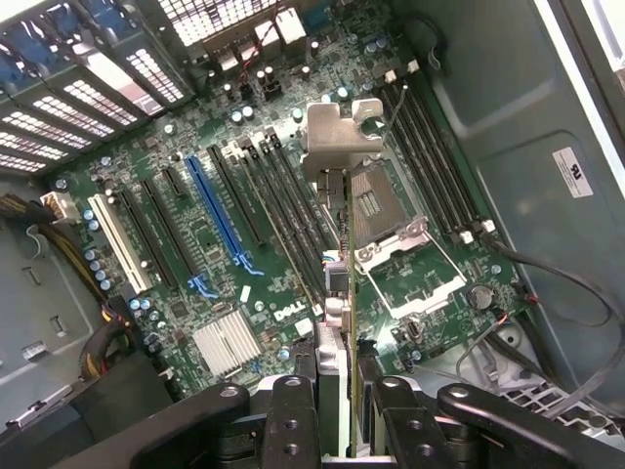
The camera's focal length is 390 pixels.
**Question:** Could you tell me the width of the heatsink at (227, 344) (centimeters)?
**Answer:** 4.4 centimeters

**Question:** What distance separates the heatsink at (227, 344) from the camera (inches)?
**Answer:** 12.5 inches

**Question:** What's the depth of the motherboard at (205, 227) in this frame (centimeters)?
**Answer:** 32.0 centimeters

